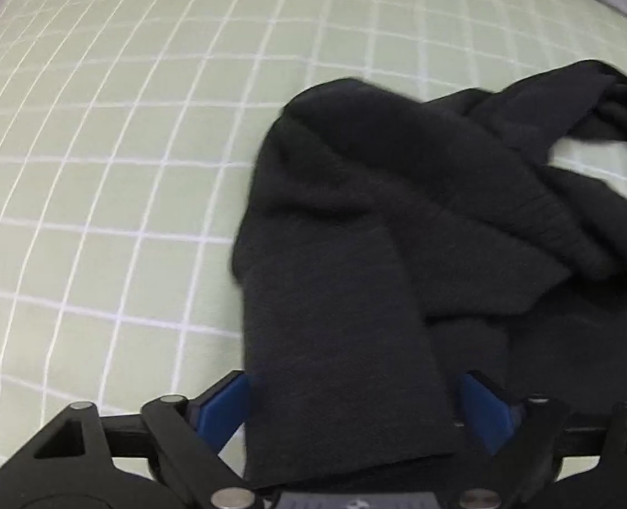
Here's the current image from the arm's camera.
The crumpled black garment located at 413,220 is how far from the camera?
a) 20.1 cm
b) 31.9 cm
-> a) 20.1 cm
Point 170,371 vs point 493,104: is the first one nearer the camera?
a) No
b) Yes
-> b) Yes
What distance separates point 198,486 from the crumpled black garment located at 413,220?
a) 16.2 cm
b) 8.8 cm
-> a) 16.2 cm
